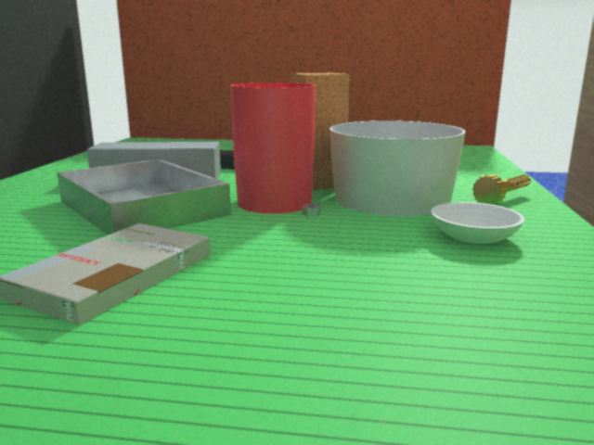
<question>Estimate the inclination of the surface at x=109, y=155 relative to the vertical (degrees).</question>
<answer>0</answer>
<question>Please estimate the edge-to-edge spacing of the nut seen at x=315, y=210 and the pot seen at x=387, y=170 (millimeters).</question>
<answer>39</answer>
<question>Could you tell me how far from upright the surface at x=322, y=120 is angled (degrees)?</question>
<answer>0</answer>
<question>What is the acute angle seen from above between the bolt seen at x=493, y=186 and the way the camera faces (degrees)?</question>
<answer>51</answer>
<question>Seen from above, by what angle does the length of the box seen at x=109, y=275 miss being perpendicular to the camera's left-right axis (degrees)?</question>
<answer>28</answer>
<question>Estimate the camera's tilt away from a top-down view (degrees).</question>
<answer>72</answer>
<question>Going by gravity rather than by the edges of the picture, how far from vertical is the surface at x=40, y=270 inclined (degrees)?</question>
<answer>90</answer>
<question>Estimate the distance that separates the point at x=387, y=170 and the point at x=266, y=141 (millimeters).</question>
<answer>137</answer>
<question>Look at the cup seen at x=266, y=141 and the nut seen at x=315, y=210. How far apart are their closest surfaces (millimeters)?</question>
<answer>9</answer>
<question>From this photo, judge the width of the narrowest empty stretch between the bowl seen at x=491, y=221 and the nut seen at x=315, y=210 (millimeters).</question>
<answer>127</answer>
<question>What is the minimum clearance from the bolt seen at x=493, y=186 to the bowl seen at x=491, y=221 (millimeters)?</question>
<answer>69</answer>
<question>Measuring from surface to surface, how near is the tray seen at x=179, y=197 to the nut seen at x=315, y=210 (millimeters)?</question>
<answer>81</answer>
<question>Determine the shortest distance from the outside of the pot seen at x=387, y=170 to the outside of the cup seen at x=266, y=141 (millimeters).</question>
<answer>20</answer>
